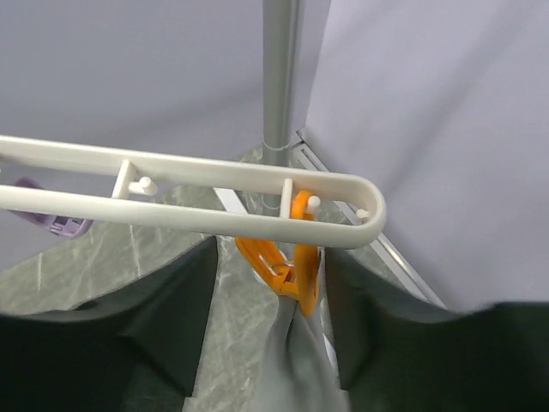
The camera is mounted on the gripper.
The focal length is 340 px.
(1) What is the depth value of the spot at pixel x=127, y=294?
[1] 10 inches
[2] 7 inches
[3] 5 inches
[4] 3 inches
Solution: 4
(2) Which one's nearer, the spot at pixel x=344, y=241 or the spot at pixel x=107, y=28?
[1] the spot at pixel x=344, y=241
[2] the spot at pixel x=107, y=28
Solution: 1
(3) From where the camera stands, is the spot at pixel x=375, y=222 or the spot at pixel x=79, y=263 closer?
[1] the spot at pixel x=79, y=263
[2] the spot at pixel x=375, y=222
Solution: 2
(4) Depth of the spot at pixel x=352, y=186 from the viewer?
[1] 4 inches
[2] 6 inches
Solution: 1
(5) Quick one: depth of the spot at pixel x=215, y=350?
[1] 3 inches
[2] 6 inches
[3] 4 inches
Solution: 3
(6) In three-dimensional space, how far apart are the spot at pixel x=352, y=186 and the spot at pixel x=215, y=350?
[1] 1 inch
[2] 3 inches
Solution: 2
